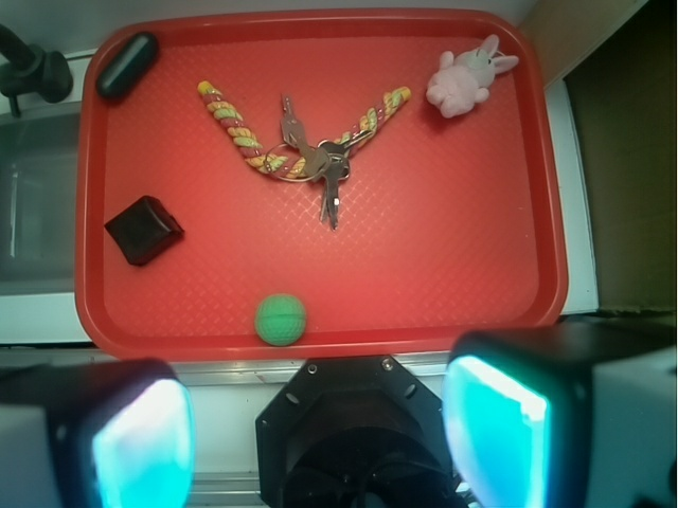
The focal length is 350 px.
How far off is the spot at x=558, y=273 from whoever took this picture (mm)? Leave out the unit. 288
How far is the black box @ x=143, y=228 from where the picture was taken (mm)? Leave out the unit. 278
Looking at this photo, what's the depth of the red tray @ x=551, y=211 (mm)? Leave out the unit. 292
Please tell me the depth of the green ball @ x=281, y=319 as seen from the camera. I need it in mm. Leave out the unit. 263
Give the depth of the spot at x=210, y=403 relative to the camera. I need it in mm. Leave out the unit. 289
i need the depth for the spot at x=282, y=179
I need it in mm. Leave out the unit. 302
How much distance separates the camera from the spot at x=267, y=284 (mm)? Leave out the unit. 296
